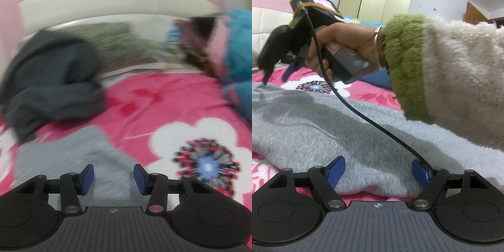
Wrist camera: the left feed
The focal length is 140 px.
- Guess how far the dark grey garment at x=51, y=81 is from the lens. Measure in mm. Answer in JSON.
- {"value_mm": 315}
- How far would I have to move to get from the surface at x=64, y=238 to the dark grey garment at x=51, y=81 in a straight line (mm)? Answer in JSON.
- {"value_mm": 357}
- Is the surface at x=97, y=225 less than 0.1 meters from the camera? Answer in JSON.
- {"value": true}
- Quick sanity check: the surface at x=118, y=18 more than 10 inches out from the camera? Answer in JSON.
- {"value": true}
